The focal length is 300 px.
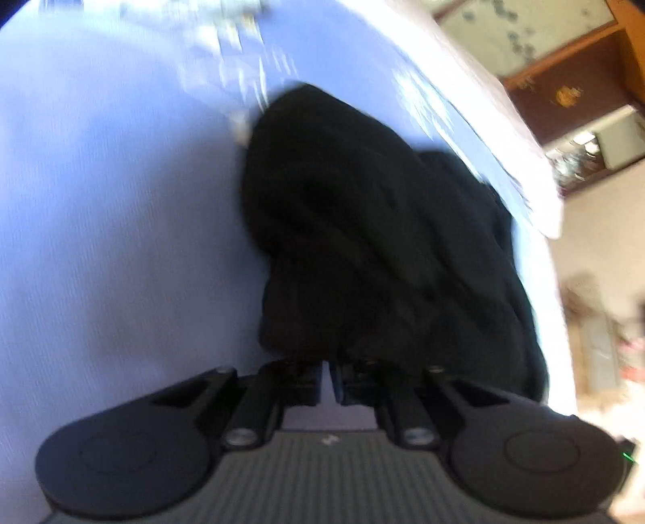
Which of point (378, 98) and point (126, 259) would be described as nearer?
point (126, 259)

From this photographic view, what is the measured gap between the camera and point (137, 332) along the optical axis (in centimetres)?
11.0

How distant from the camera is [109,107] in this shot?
124 millimetres

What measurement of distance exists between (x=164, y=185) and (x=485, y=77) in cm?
148.5

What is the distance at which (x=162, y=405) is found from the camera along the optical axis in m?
0.06

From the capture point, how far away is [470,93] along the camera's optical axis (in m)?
0.66

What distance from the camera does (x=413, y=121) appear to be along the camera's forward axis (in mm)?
437

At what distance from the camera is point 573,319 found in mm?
1326

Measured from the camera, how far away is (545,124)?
1.88m

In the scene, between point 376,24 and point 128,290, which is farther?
point 376,24

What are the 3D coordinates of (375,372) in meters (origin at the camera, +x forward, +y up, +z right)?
(0.102, -0.034, 0.016)

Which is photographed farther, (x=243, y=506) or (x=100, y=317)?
(x=100, y=317)

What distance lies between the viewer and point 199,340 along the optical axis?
0.13 metres

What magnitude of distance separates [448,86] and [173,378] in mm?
865

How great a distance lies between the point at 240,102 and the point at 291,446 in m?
0.23

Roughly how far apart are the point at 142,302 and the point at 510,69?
242.6 cm

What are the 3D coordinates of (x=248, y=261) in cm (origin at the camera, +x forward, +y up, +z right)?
(16.1, 0.8, -4.5)
